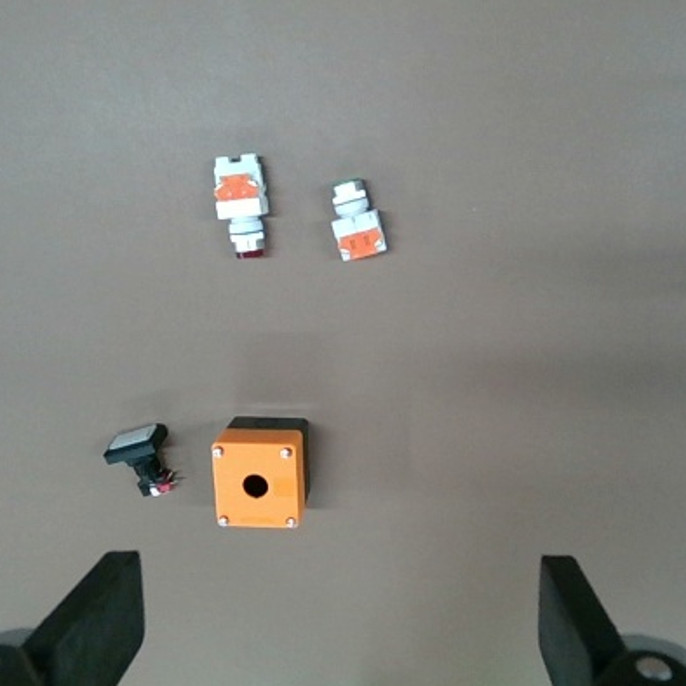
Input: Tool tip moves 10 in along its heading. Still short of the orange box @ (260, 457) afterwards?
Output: yes
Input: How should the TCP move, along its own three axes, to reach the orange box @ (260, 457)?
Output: The gripper should go 9.3 cm to the left, 7.2 cm down and 39.5 cm forward.
